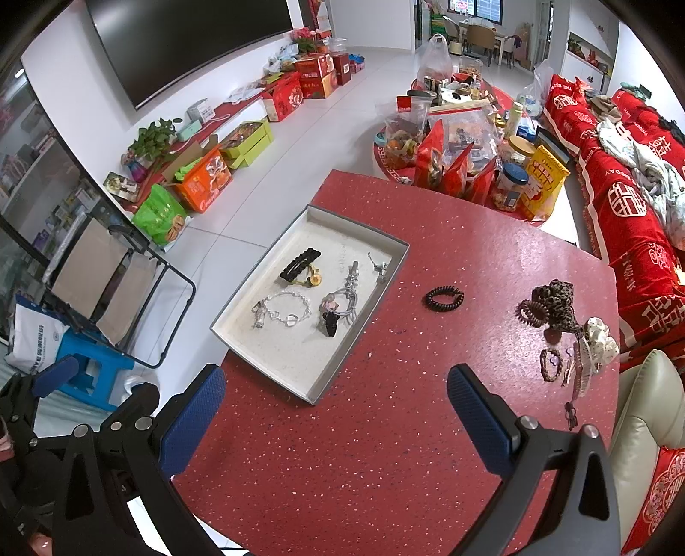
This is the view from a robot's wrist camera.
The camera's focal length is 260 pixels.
In this image, the depth of the black hair clip near (x=299, y=264) is roughly 44.1 cm.
Measured from the camera, the closer of the point at (x=152, y=166) and the point at (x=414, y=264) is the point at (x=414, y=264).
The extra depth of the point at (x=157, y=351) over the point at (x=346, y=335) is 63.7 cm.
The distance from the camera to the leopard scrunchie near (x=554, y=303) is 33.3 cm.
The distance from the camera to the grey tray near (x=392, y=273) is 43.0 cm.
